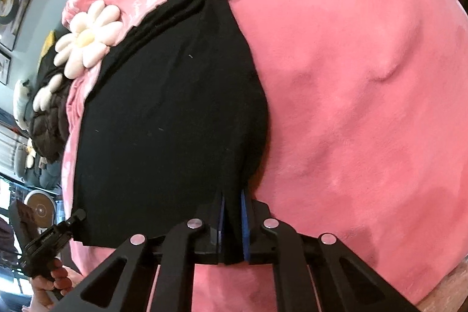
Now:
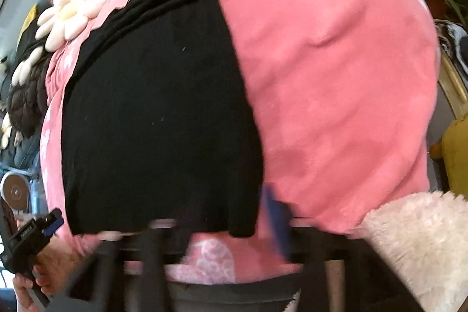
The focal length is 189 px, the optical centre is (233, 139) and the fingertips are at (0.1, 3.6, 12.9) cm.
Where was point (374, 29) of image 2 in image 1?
[433, 48]
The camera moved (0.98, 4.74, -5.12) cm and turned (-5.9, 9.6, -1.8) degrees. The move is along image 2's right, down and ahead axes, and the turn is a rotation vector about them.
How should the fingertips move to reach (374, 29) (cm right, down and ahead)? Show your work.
Same point in image 1: (433, 48)
Lens distortion: too large to triangulate
Depth: about 16.3 cm
Right of the camera: about 18.6 cm
Down from the camera: about -14.6 cm
Offset = (right, down, depth) - fingertips = (18.6, -14.6, 16.3) - (0.1, 3.6, 12.9) = (18.5, -18.2, 3.4) cm
Between the fingers? no
